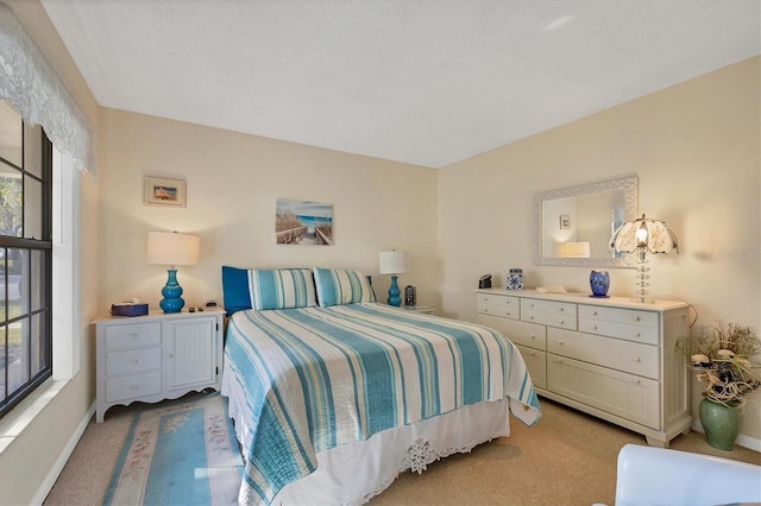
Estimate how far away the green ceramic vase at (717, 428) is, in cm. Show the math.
Edges: (720, 403), (720, 450)
True size ≈ 28.3 cm
Size in pixels = 450 - 403 = 47 px
Focal length ≈ 340 px
Distance from the camera = focal length · true size / size in pixels = 340 · 28.3 / 47 = 204.7 cm
